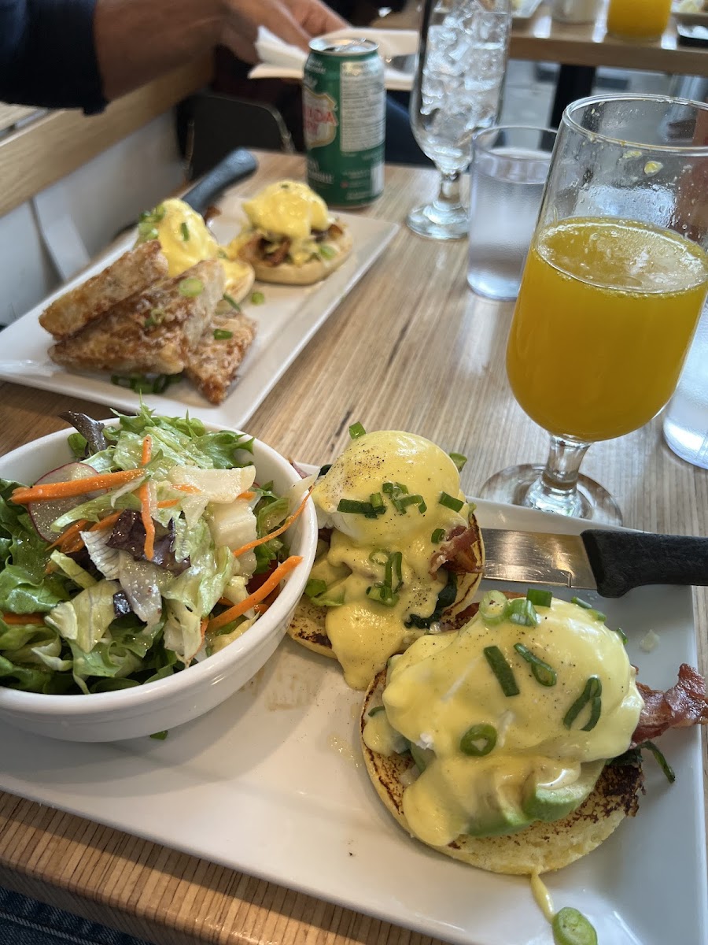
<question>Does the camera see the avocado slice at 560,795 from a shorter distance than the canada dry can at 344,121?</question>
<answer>Yep</answer>
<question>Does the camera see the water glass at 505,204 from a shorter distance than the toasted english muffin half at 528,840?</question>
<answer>Nope</answer>
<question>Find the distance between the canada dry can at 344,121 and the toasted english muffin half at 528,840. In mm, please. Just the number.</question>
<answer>531</answer>
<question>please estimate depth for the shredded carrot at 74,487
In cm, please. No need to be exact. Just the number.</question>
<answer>37</answer>
